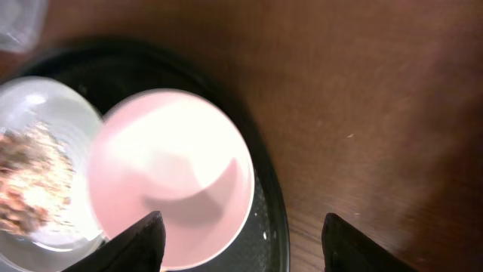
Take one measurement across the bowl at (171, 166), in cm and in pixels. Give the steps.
Physical span: about 11.8 cm
Edges: (98, 135), (245, 220)
Span in pixels = sqrt((245 - 98)^2 + (220 - 135)^2) = 170 px
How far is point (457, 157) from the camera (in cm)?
17.2
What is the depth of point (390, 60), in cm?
18.4
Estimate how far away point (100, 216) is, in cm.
17.2
